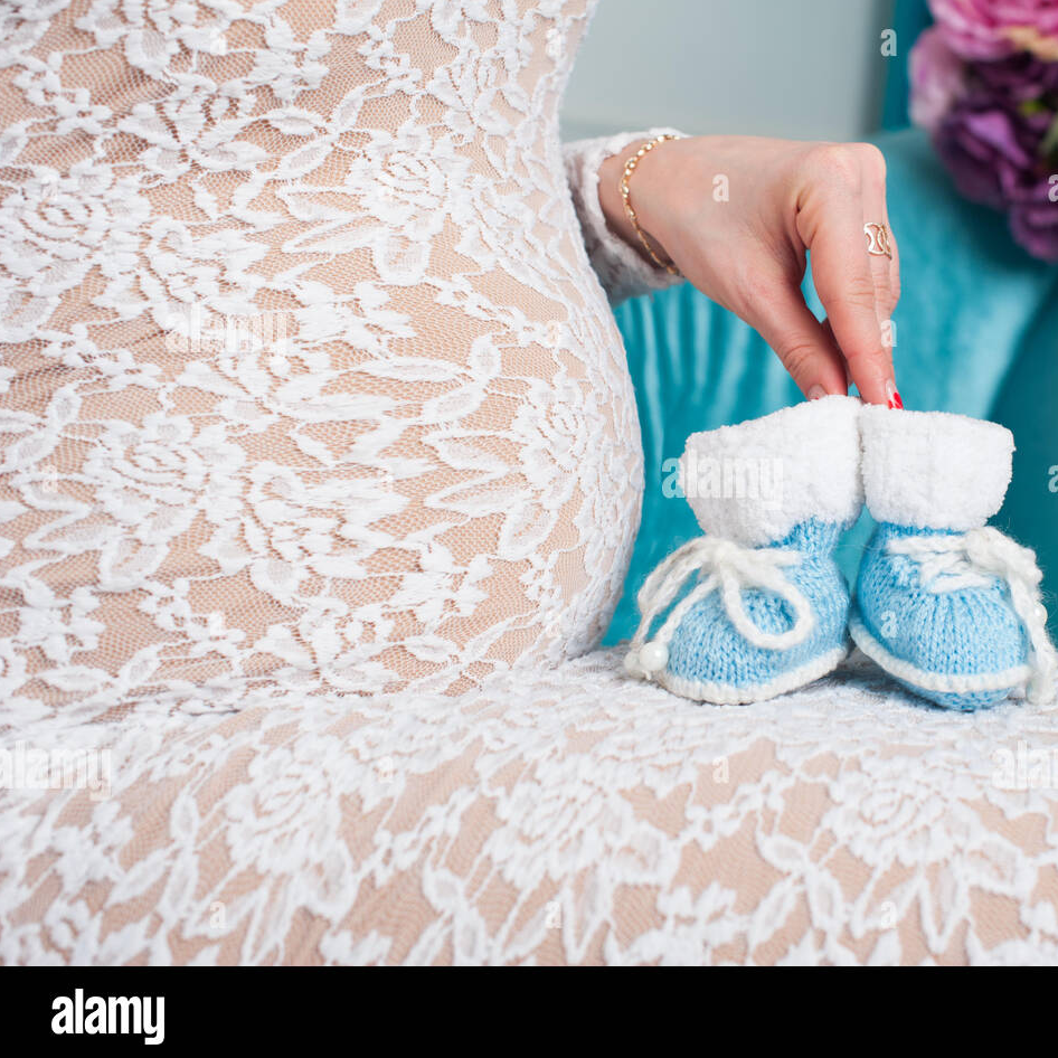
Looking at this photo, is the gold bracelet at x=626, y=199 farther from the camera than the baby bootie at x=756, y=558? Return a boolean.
True
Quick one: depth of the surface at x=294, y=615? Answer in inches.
16.2 inches.
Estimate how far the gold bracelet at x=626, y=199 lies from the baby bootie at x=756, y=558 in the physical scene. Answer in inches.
8.4 inches.
